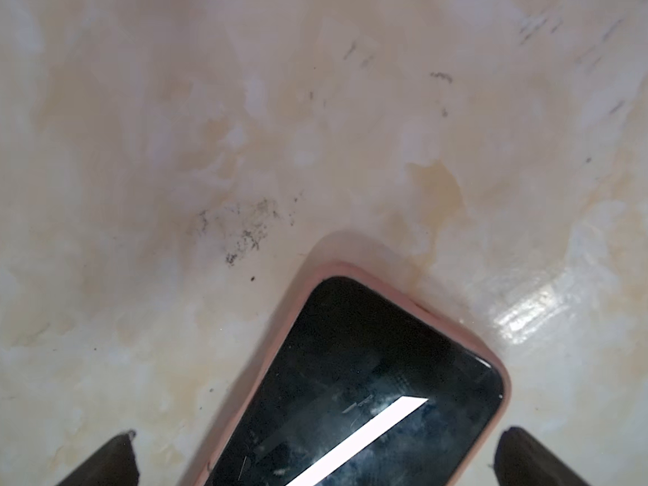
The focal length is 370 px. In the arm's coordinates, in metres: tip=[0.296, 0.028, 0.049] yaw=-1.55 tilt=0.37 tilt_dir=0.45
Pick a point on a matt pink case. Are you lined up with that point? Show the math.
Matt pink case: pixel (338, 269)
Where the gripper would land: (326, 388)
Error right in the picture: about 0.003 m
Error up in the picture: about 0.036 m
Picture right, in the arm's axes = (cos(yaw), sin(yaw)) = (cos(-1.55), sin(-1.55)) = (0.021, -1.000)
Picture up, in the arm's axes = (-sin(yaw), cos(yaw)) = (1.000, 0.021)
Move = error right * picture right + error up * picture up = 0.003 * (0.021, -1.000) + 0.036 * (1.000, 0.021) = (0.036, -0.002) m
Goal = tip + move = (0.296, 0.028) + (0.036, -0.002) = (0.332, 0.026) m
Distance to move = sqrt(0.036^2 + (-0.002)^2) = 0.036 m
Lined up (within 0.02 m)? 0.036 >= 0.02, so no
